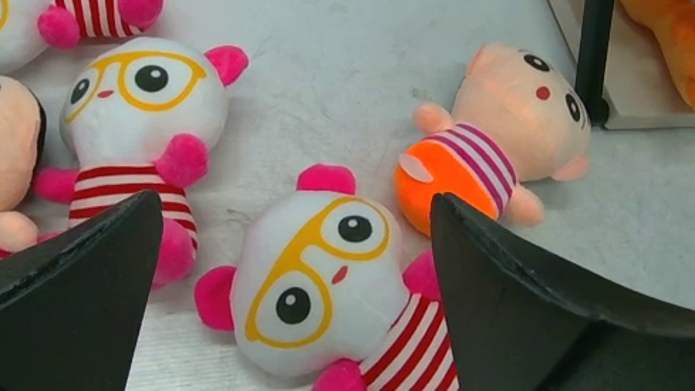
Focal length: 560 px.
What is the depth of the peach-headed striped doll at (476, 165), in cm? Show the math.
True span ≈ 16.1 cm
Endpoints: (415, 227), (564, 79)
Span in pixels = √((564 - 415)² + (227 - 79)²) = 210 px
Distance = focal length · true span / span in pixels = 560 · 16.1 / 210 = 42.9 cm
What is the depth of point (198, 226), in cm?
41.9
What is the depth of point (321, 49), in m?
0.519
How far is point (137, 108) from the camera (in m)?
0.362
